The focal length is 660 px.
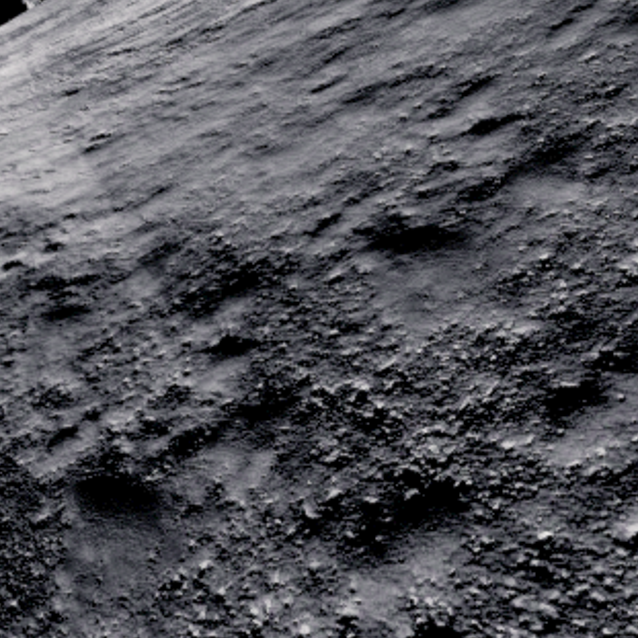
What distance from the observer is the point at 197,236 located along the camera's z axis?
978 cm

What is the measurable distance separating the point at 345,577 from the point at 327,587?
0.17m

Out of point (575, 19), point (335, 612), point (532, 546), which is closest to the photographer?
point (532, 546)

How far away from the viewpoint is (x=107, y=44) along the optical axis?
81.3 feet

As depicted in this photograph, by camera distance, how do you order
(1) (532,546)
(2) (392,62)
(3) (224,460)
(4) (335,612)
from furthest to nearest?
(2) (392,62) > (3) (224,460) > (4) (335,612) > (1) (532,546)

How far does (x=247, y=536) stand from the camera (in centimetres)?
588

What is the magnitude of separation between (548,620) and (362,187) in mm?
5549

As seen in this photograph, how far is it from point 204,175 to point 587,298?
741 centimetres

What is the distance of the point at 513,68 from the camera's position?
27.7ft

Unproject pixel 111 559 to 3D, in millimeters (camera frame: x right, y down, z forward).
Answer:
(-1975, 2242, 6462)

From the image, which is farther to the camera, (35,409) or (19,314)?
(19,314)

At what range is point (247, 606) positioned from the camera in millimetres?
5447

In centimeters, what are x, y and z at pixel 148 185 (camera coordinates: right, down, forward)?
(-319, -253, 1203)

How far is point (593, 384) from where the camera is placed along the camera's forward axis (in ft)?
16.6

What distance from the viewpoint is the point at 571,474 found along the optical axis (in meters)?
4.73

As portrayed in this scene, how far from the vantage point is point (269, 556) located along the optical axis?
5.63m

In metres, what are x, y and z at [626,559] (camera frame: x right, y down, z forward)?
(1.90, 1.46, 4.24)

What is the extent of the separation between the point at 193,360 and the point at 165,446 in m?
1.17

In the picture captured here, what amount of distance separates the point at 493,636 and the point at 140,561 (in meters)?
3.36

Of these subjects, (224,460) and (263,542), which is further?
(224,460)

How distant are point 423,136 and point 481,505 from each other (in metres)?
5.20

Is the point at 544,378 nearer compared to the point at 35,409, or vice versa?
the point at 544,378

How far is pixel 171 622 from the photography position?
5.71m
